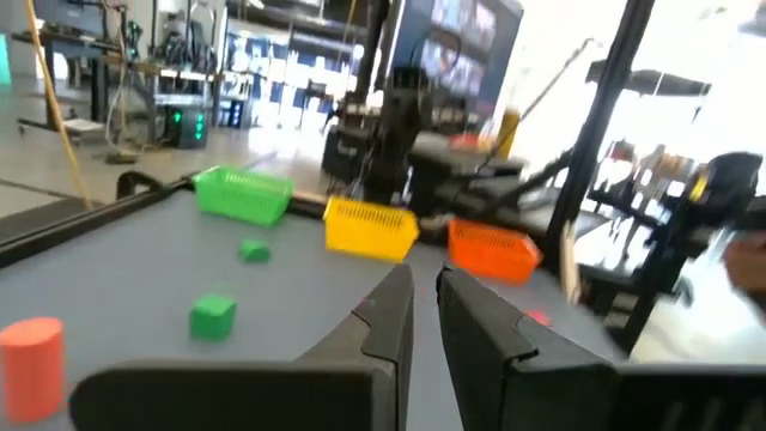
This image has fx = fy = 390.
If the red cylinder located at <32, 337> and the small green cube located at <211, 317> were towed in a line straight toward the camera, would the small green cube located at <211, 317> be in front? no
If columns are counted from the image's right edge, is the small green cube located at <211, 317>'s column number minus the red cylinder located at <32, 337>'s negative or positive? negative
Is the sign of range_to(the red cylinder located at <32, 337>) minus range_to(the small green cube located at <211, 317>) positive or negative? negative
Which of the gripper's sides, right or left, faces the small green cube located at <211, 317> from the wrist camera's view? left
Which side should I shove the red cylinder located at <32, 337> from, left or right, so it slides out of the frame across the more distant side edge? left
